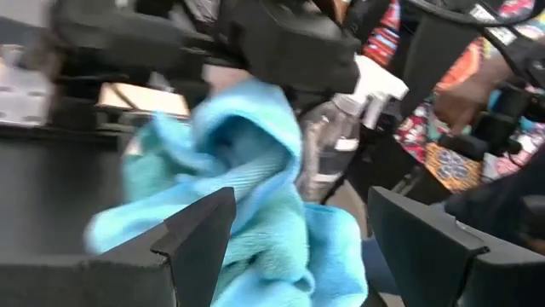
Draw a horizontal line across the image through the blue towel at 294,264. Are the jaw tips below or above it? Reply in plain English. In the image, the jaw tips are above the blue towel at 294,264.
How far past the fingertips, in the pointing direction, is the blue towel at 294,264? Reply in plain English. Looking down the gripper's axis, the fingertips are behind the blue towel at 294,264 by 2.2 inches.
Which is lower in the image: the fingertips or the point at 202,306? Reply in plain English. The point at 202,306 is lower in the image.
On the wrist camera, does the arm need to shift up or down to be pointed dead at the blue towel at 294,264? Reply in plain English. Per the wrist feed, pointing the jaws at the blue towel at 294,264 needs a move down.
